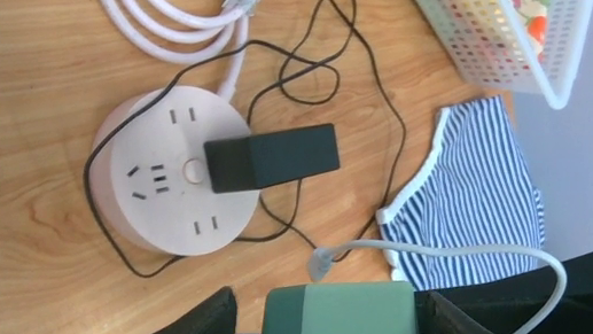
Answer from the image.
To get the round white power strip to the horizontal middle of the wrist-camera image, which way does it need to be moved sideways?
Right.
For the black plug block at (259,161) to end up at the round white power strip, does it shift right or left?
Left.
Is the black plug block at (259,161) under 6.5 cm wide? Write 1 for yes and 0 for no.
1
